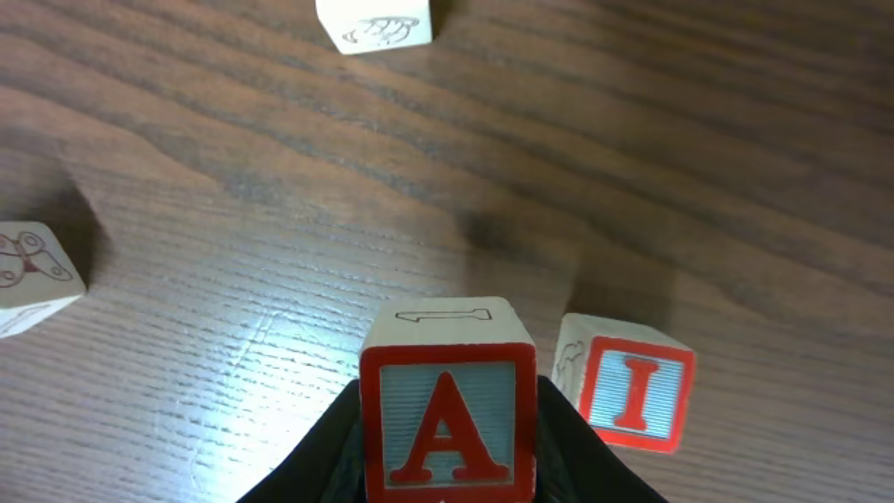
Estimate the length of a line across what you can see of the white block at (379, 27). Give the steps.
True span ≈ 3.1 cm
Edge pixels: (324, 27), (430, 27)
Span in the image = 430 - 324 = 106 px
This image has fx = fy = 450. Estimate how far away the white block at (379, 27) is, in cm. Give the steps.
Distance from the camera = focal length · true span / span in the image = 450 · 3.1 / 106 = 13.2 cm
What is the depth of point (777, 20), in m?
0.15
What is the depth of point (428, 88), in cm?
15.0
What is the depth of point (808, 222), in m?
0.15
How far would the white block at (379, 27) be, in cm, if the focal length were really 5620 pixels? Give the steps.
Distance from the camera = focal length · true span / span in the image = 5620 · 3.1 / 106 = 164.4 cm
